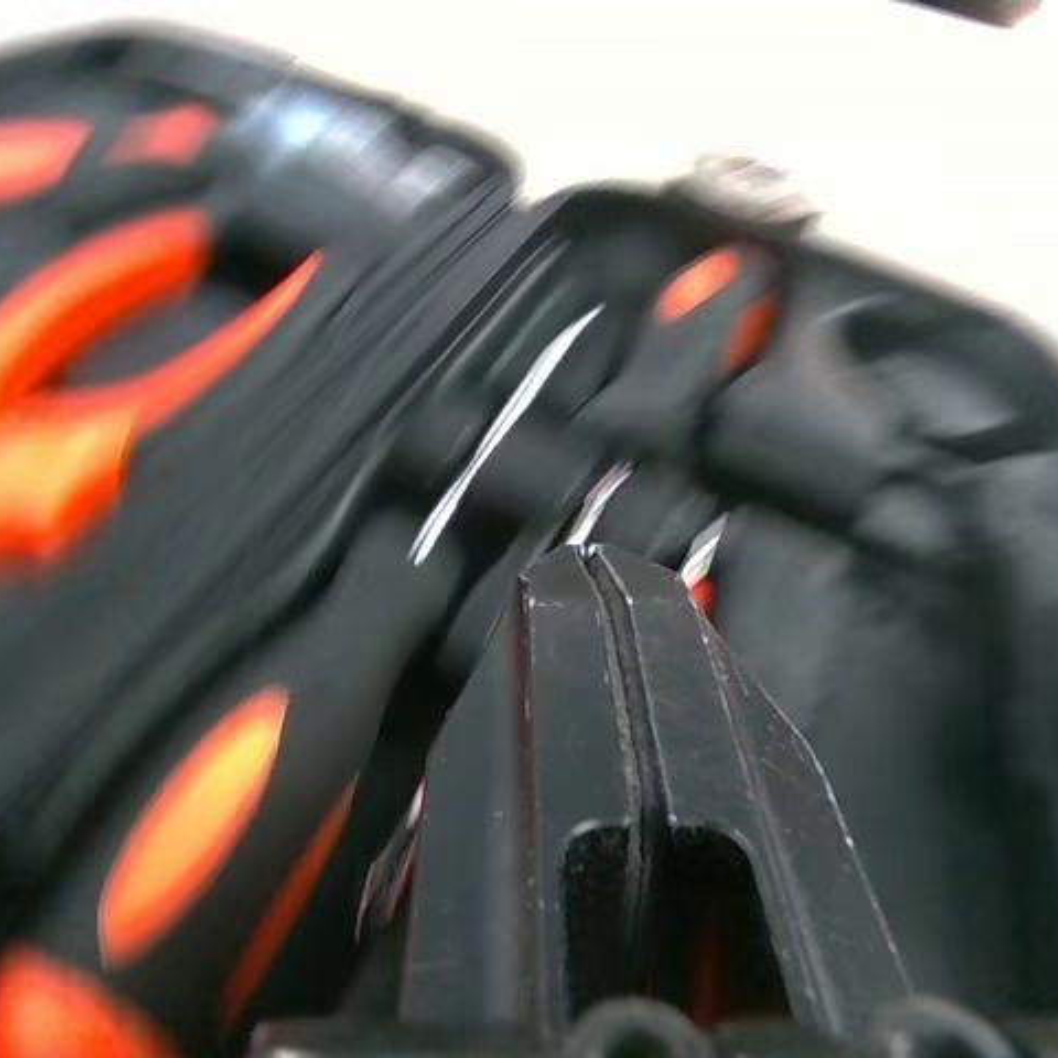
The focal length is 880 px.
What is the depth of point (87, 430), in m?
0.134
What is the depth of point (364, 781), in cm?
11.5
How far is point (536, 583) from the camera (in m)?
0.081
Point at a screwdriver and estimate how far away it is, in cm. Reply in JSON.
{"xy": [173, 913], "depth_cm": 9.4}
